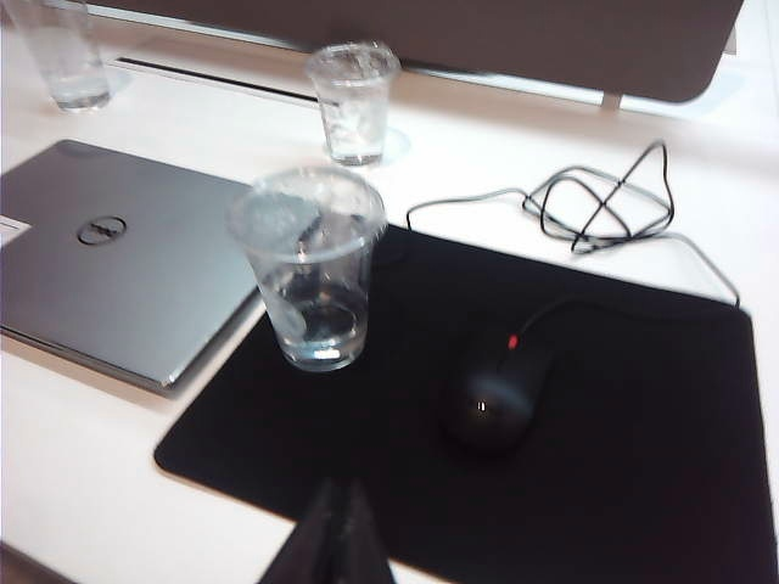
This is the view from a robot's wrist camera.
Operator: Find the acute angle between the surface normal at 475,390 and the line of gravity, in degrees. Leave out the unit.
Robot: 12
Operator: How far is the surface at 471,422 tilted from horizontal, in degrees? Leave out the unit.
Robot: 36
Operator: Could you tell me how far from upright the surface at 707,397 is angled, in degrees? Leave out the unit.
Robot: 90
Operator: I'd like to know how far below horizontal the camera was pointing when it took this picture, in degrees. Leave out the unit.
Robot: 44
